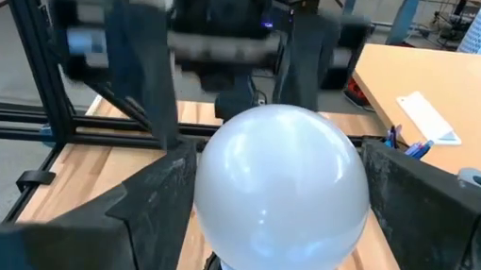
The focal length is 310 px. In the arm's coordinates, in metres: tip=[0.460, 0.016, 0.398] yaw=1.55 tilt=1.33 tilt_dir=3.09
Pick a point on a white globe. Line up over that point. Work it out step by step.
White globe: pixel (282, 195)
Going straight down, the gripper lands at: (277, 159)
Gap right in the image ≈ -0.001 m
Gap up in the image ≈ -0.019 m
Image right, in the arm's axes = (cos(yaw), sin(yaw)) = (cos(1.55), sin(1.55)) = (0.021, 1.000)
Image up, in the arm's axes = (-sin(yaw), cos(yaw)) = (-1.000, 0.021)
Move = gap right × image right + gap up × image up = -0.001 × (0.021, 1.000) + (-0.019) × (-1.000, 0.021) = (0.019, -0.001) m
Goal = tip + move = (0.460, 0.016) + (0.019, -0.001) = (0.479, 0.015) m
Length of the move = √(0.019² + (-0.001)²) = 0.019 m
Lined up already (within 0.02 m)? 0.019 < 0.02, so yes
